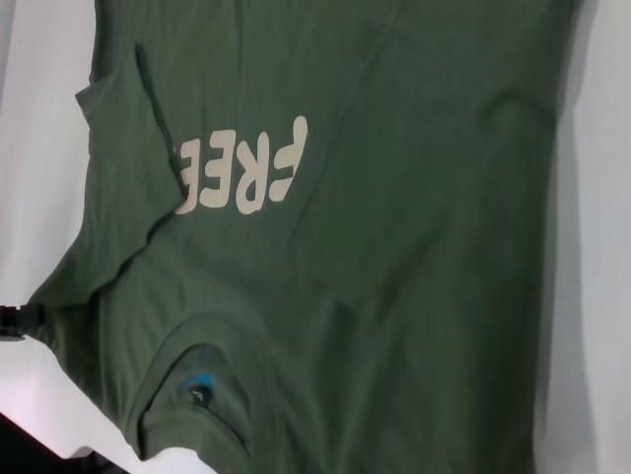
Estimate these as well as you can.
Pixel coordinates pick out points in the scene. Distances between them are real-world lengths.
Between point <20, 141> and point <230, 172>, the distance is 54 centimetres.
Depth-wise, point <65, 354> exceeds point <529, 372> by 28 centimetres.
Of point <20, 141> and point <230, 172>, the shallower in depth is point <230, 172>.
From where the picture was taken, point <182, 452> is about 41 centimetres away.
